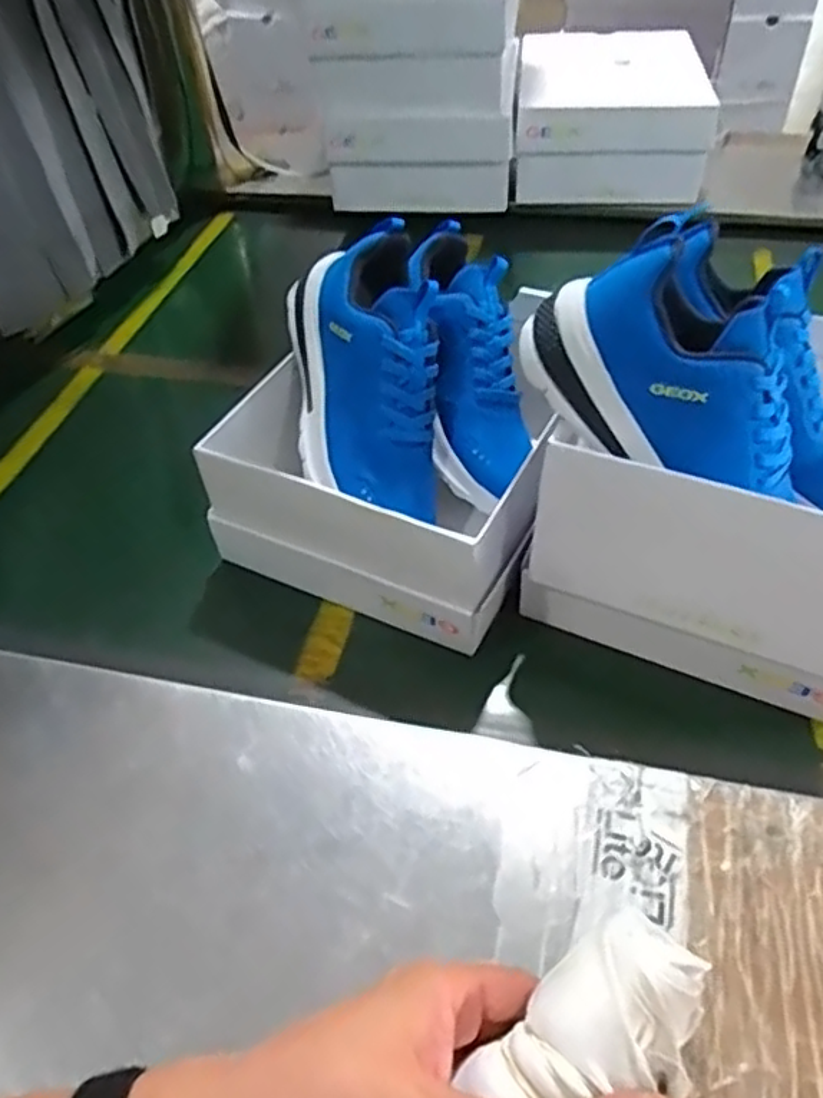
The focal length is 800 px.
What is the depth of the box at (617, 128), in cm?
103.4
